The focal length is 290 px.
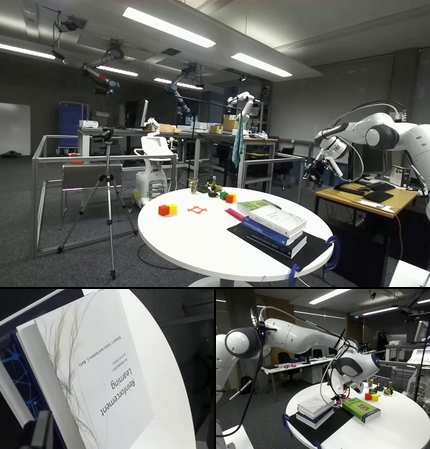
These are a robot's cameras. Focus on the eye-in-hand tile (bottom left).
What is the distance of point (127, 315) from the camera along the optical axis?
70.3 cm

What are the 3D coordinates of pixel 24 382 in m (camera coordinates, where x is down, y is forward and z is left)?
(0.018, 0.379, 0.113)

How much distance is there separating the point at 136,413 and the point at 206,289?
3.226 meters

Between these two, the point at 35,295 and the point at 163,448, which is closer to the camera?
the point at 35,295

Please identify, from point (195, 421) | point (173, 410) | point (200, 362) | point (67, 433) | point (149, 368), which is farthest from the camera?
point (200, 362)

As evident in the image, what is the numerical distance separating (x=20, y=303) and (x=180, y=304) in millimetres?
2642

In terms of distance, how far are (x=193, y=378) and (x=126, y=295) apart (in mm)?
2508

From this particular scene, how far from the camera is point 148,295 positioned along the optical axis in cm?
237.8

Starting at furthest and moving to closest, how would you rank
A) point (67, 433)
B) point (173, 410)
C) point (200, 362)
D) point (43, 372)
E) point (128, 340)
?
point (200, 362) > point (173, 410) > point (128, 340) > point (67, 433) > point (43, 372)

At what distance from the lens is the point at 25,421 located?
0.420 m

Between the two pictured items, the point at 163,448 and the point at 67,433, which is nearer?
the point at 67,433

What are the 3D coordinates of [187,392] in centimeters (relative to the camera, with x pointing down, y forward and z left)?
(23.8, 292.9, -78.7)

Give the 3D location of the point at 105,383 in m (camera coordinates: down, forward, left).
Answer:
(0.021, 0.404, 0.002)

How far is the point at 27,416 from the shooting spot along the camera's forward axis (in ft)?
1.343

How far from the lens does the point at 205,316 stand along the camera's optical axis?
219.9 cm

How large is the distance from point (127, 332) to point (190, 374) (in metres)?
2.663

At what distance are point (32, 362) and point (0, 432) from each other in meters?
0.129

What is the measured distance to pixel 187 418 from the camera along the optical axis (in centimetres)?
98.0

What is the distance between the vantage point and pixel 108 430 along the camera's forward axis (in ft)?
1.313

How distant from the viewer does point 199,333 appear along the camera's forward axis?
10.804 feet

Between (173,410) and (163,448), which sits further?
(173,410)

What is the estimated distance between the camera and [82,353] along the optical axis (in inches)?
14.52

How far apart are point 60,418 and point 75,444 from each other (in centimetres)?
4.1
